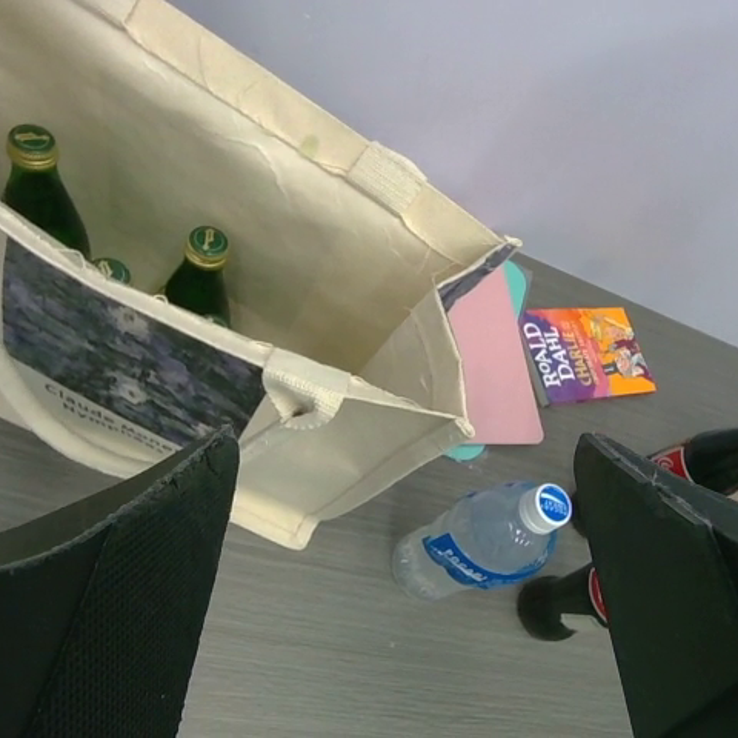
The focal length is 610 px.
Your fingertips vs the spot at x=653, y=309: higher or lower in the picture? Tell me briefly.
In the picture, the fingertips appear lower than the spot at x=653, y=309.
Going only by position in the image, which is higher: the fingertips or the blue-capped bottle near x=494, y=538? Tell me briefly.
In the image, the fingertips appear higher than the blue-capped bottle near x=494, y=538.
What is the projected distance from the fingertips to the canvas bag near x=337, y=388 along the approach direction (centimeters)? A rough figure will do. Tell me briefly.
Roughly 9 cm ahead of the tips.
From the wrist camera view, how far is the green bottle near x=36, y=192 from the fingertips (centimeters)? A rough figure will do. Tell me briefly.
Estimated at 40 cm.
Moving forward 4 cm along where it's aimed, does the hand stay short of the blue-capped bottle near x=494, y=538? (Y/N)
Y
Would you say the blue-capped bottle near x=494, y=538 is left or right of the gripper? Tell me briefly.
Pretty sure it's right.
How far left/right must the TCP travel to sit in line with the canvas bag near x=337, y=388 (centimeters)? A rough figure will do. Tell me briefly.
Something like 4 cm to the left.
